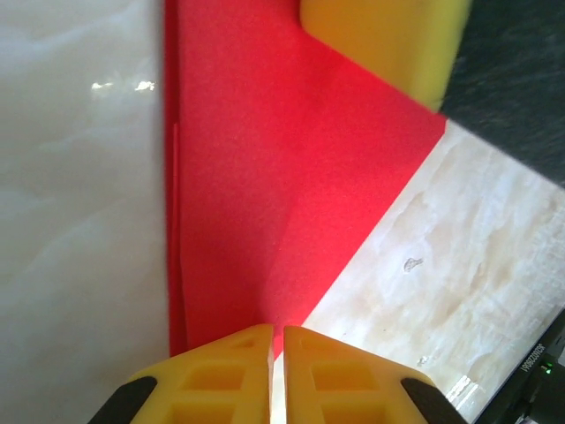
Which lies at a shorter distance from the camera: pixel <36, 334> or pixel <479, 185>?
pixel <36, 334>
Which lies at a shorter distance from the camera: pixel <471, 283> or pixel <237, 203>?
pixel <237, 203>
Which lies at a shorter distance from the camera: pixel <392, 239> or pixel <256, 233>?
pixel <256, 233>
